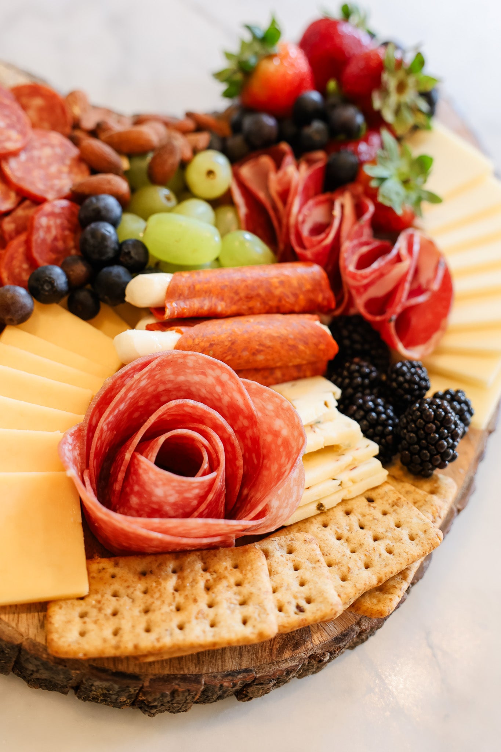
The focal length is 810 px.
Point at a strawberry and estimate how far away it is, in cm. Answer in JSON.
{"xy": [396, 184], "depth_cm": 34.4}
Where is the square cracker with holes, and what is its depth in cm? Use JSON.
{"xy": [167, 604], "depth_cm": 24.3}
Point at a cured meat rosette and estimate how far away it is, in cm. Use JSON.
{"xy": [185, 456], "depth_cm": 26.5}
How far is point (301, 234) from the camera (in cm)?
33.4
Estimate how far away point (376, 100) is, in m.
0.360
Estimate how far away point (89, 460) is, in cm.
24.6
